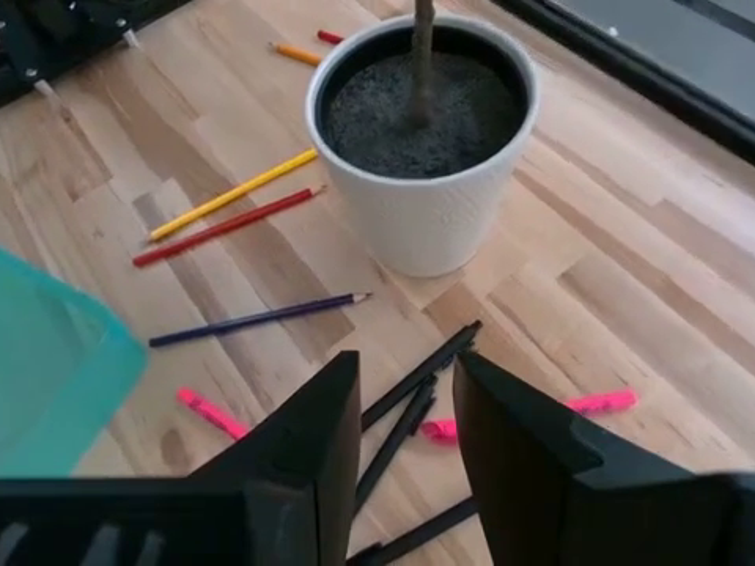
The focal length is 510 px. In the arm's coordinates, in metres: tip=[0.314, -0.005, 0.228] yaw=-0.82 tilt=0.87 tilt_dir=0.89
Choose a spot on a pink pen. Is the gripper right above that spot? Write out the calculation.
Pink pen: pixel (189, 398)
Going straight down, the gripper lands at: (447, 493)
Error right in the picture: about -0.178 m
Error up in the picture: about 0.065 m
Picture right, in the arm's axes = (cos(yaw), sin(yaw)) = (cos(-0.82), sin(-0.82)) = (0.682, -0.731)
Picture up, in the arm's axes = (-sin(yaw), cos(yaw)) = (0.731, 0.682)
Move = error right * picture right + error up * picture up = -0.178 * (0.682, -0.731) + 0.065 * (0.731, 0.682) = (-0.074, 0.174) m
New position = tip + move = (0.314, -0.005) + (-0.074, 0.174) = (0.240, 0.169) m
Length of the move = sqrt((-0.074)^2 + 0.174^2) = 0.189 m
Lined up (within 0.02 m)? 0.189 >= 0.02, so no
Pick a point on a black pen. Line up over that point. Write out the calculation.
Black pen: pixel (409, 382)
Going straight down, the gripper lands at: (447, 493)
Error right in the picture: about -0.020 m
Error up in the picture: about 0.069 m
Picture right, in the arm's axes = (cos(yaw), sin(yaw)) = (cos(-0.82), sin(-0.82)) = (0.682, -0.731)
Picture up, in the arm's axes = (-sin(yaw), cos(yaw)) = (0.731, 0.682)
Move = error right * picture right + error up * picture up = -0.020 * (0.682, -0.731) + 0.069 * (0.731, 0.682) = (0.037, 0.062) m
New position = tip + move = (0.314, -0.005) + (0.037, 0.062) = (0.351, 0.057) m
Length of the move = sqrt(0.037^2 + 0.062^2) = 0.072 m
Lined up before the move (within 0.02 m)? 0.072 >= 0.02, so no
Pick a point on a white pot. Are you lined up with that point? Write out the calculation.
White pot: pixel (423, 219)
Going straight down, the gripper lands at: (447, 493)
Error right in the picture: about 0.000 m
Error up in the picture: about 0.134 m
Picture right, in the arm's axes = (cos(yaw), sin(yaw)) = (cos(-0.82), sin(-0.82)) = (0.682, -0.731)
Picture up, in the arm's axes = (-sin(yaw), cos(yaw)) = (0.731, 0.682)
Move = error right * picture right + error up * picture up = 0.000 * (0.682, -0.731) + 0.134 * (0.731, 0.682) = (0.098, 0.091) m
New position = tip + move = (0.314, -0.005) + (0.098, 0.091) = (0.412, 0.086) m
Length of the move = sqrt(0.098^2 + 0.091^2) = 0.134 m
Lined up (within 0.02 m)? 0.134 >= 0.02, so no
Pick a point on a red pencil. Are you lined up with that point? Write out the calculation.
Red pencil: pixel (158, 253)
Going straight down, the gripper lands at: (447, 493)
Error right in the picture: about -0.226 m
Error up in the picture: about 0.189 m
Picture right, in the arm's axes = (cos(yaw), sin(yaw)) = (cos(-0.82), sin(-0.82)) = (0.682, -0.731)
Picture up, in the arm's axes = (-sin(yaw), cos(yaw)) = (0.731, 0.682)
Move = error right * picture right + error up * picture up = -0.226 * (0.682, -0.731) + 0.189 * (0.731, 0.682) = (-0.016, 0.294) m
New position = tip + move = (0.314, -0.005) + (-0.016, 0.294) = (0.298, 0.289) m
Length of the move = sqrt((-0.016)^2 + 0.294^2) = 0.294 m
Lined up (within 0.02 m)? 0.294 >= 0.02, so no
